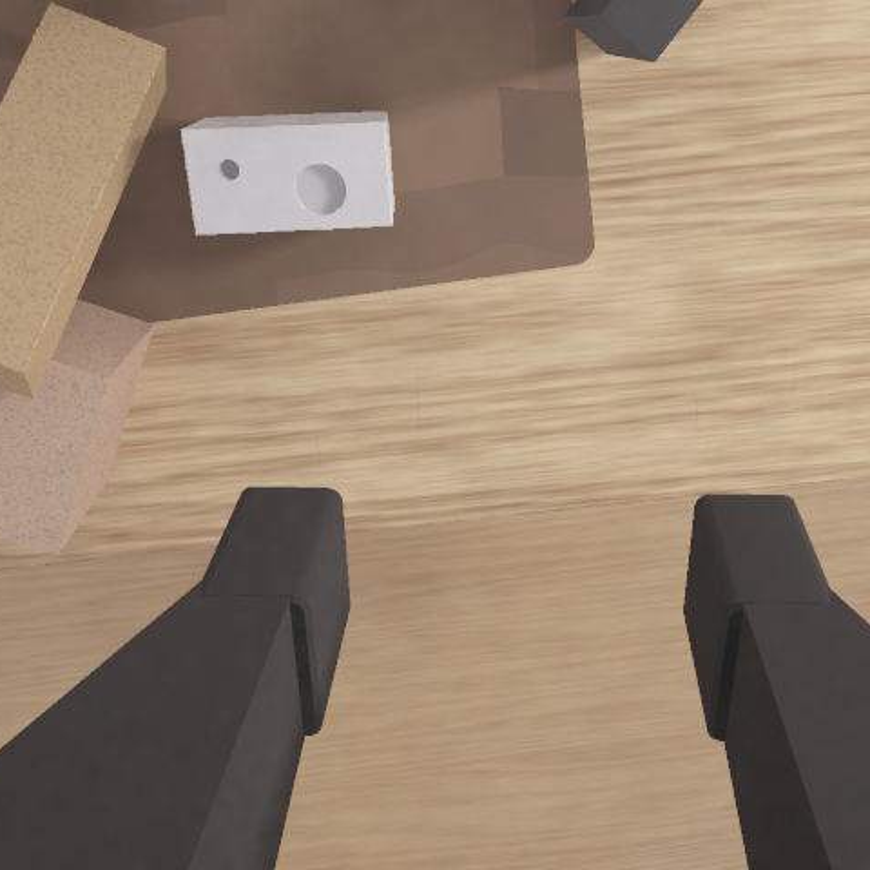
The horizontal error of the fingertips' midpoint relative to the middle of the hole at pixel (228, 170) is 82 mm.
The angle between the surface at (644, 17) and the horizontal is 0°.
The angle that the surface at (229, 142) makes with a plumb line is 90°.
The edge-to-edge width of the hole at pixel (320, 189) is 20 mm.
